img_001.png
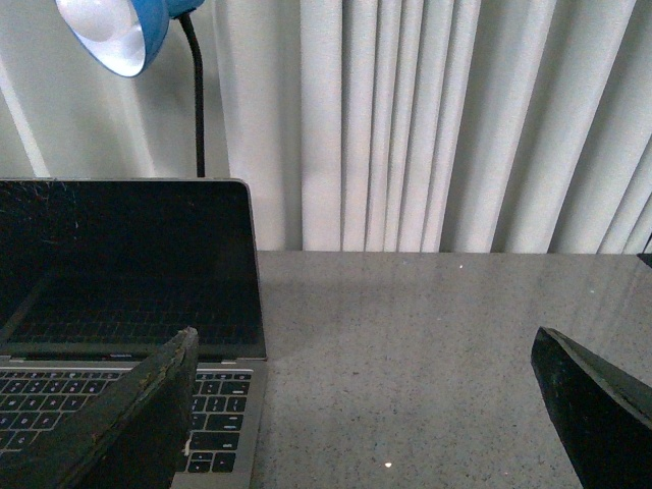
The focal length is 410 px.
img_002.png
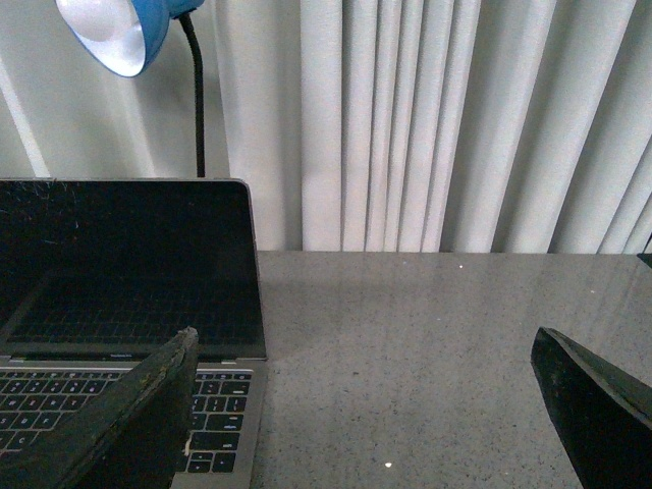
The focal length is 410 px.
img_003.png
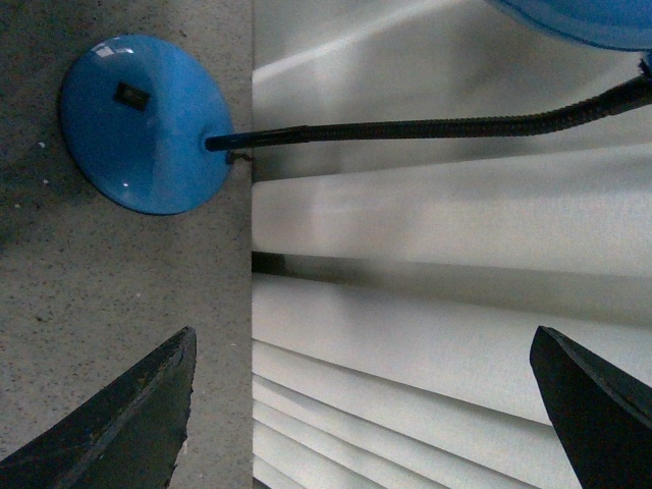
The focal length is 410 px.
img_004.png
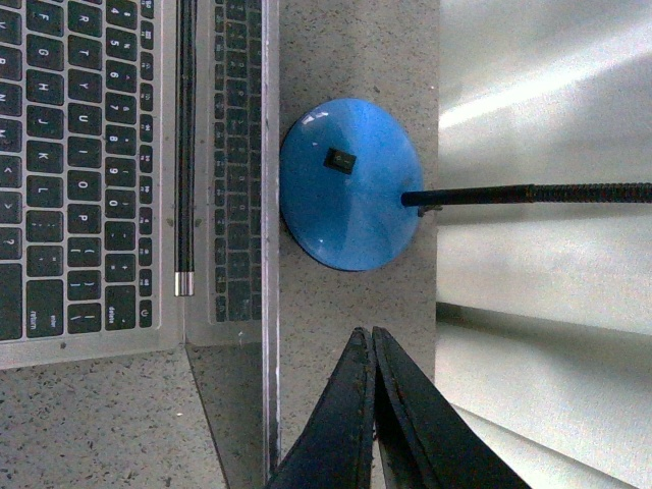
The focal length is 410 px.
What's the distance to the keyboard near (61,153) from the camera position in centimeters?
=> 22.6 centimeters
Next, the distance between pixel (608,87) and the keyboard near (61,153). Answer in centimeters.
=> 33.7 centimeters
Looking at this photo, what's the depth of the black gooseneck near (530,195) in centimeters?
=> 23.6 centimeters
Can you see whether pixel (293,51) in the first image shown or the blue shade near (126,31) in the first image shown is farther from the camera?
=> pixel (293,51) in the first image shown
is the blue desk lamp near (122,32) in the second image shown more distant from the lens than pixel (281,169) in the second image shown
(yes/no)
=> no
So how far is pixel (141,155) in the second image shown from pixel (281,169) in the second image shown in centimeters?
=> 19.6 centimeters
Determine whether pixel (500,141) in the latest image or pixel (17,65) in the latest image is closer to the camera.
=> pixel (17,65) in the latest image
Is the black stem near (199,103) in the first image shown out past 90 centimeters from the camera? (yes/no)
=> no
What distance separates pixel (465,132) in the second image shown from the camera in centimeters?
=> 56.7 centimeters
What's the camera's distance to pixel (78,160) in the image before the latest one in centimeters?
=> 28.3 centimeters
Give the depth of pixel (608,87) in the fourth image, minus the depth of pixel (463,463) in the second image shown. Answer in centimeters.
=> -8.0 centimeters
